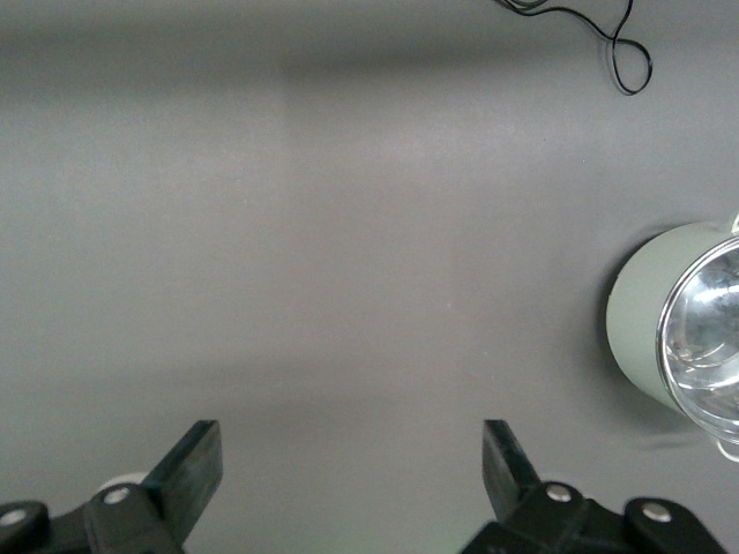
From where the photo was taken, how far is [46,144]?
0.591 metres

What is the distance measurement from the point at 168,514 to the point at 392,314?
509 mm

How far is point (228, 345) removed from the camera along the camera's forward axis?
2.058 ft

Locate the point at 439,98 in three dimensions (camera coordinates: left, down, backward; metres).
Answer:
(-0.087, -0.235, -0.581)

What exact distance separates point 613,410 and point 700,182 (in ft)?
1.096

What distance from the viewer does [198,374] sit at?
2.077ft

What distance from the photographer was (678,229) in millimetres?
576

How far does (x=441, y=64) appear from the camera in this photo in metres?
0.575

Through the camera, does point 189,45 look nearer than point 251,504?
Yes

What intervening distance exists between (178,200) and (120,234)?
0.095 m

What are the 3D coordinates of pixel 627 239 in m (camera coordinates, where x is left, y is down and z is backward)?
(-0.347, -0.053, -0.604)

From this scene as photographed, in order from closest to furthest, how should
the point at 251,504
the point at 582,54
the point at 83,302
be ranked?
the point at 582,54 < the point at 83,302 < the point at 251,504

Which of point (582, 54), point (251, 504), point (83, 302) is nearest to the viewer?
point (582, 54)

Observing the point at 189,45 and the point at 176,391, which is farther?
the point at 176,391

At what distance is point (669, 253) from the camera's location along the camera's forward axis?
53.4 centimetres

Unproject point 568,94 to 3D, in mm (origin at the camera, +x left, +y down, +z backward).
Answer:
(-256, -241, -579)

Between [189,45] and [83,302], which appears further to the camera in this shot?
[83,302]

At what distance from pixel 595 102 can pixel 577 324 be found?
11.76 inches

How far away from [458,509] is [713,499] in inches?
14.76

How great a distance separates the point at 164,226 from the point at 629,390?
69.1cm

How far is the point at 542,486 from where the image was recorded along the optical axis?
0.362 ft

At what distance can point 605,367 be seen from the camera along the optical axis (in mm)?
629

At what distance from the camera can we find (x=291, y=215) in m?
0.602
